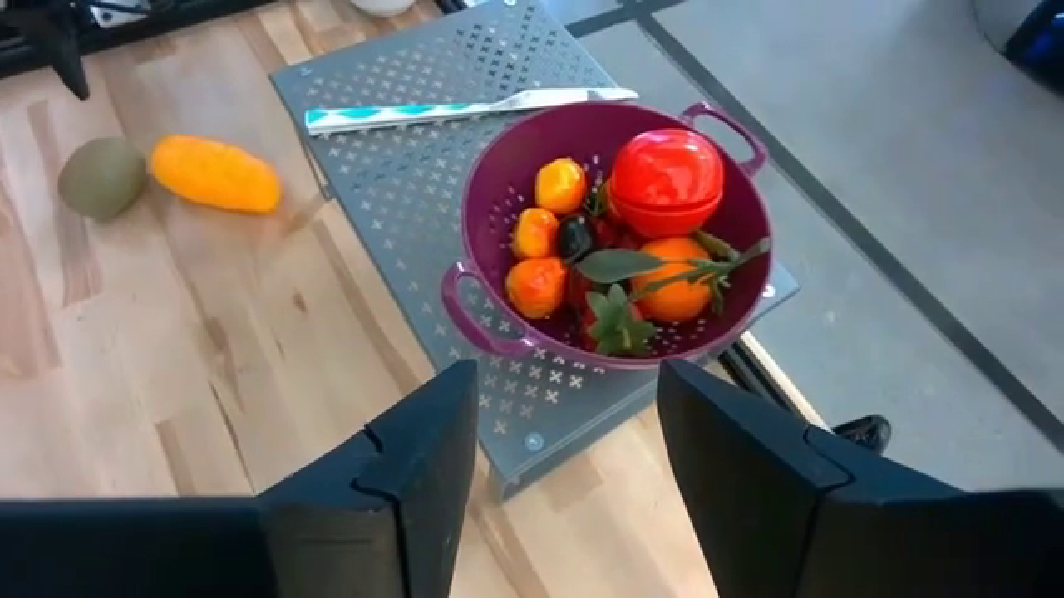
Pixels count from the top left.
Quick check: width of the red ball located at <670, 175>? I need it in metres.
0.054

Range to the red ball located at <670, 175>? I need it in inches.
9.9

